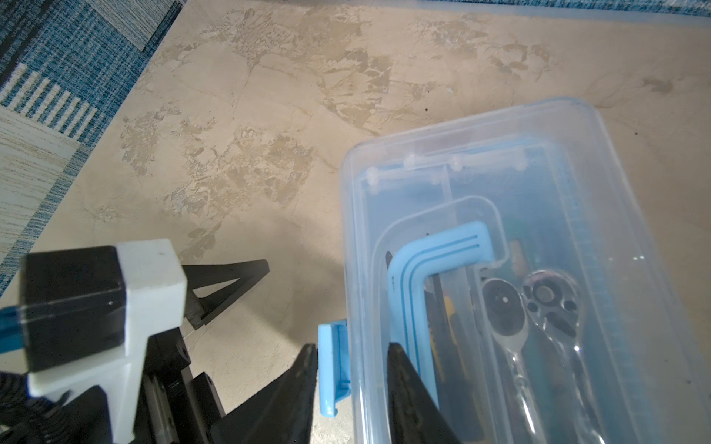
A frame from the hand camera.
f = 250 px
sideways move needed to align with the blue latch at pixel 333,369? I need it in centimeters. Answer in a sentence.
Laterally, the blue latch at pixel 333,369 lies away from the gripper tips by 1.0 cm to the left.

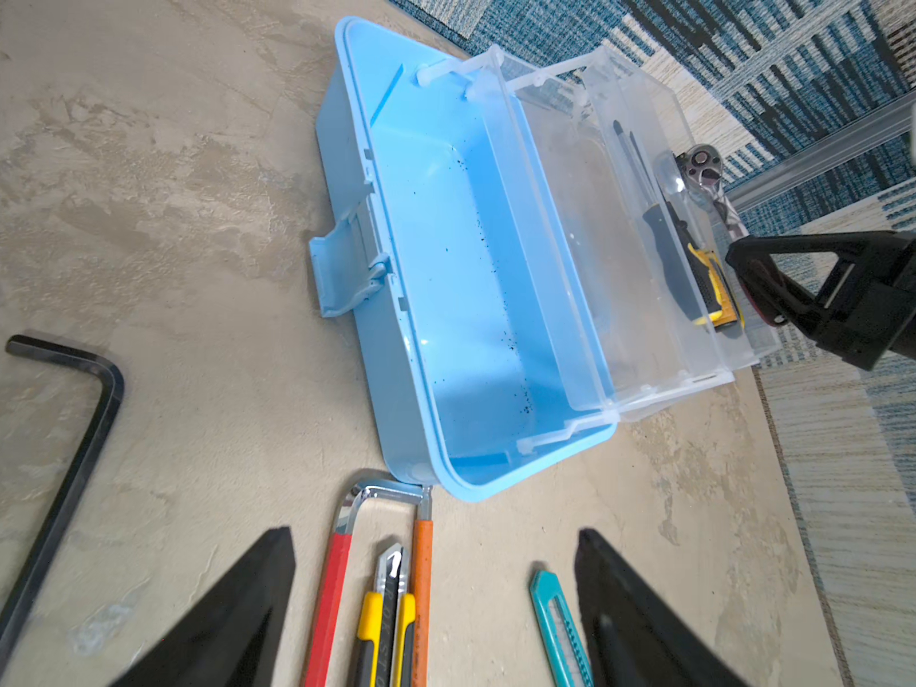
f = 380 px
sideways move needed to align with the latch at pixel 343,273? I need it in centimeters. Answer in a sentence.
Laterally, the latch at pixel 343,273 lies away from the gripper tips by 4.9 cm to the left.

